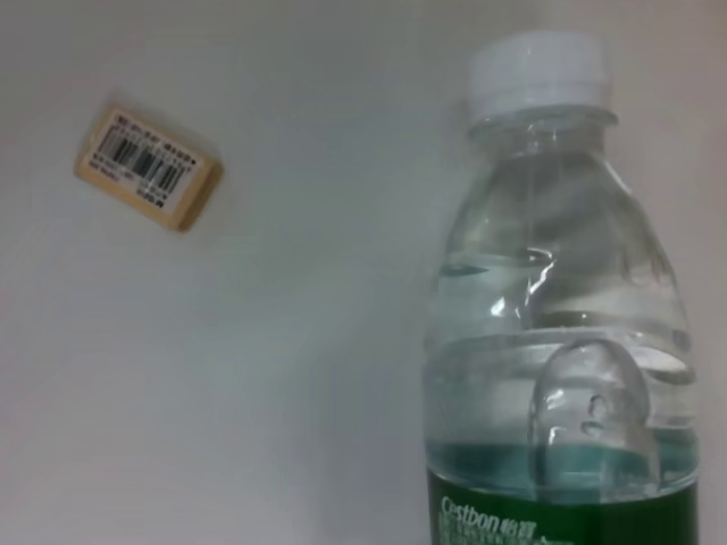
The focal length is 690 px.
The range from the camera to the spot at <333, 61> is seven inches.
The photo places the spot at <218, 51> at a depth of eight inches.
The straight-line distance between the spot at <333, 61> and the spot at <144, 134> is two inches.
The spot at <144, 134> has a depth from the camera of seven inches.
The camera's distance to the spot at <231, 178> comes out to eight inches.
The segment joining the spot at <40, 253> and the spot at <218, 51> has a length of three inches.
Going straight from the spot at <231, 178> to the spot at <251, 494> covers three inches.
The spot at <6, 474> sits eight inches from the camera.
